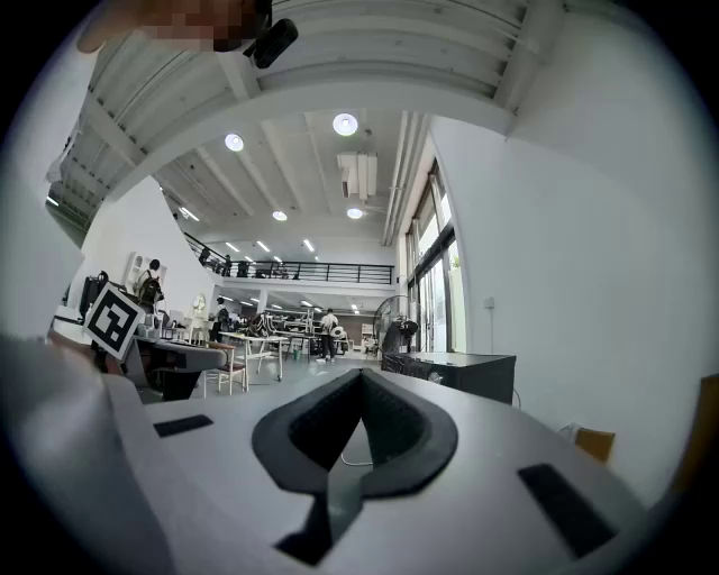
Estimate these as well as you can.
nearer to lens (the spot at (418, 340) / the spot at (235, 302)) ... the spot at (418, 340)
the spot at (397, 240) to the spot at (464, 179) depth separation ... 15.0 feet
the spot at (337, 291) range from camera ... 20.8 feet
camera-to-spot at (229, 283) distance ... 19.9 feet
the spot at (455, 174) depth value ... 5.7 feet
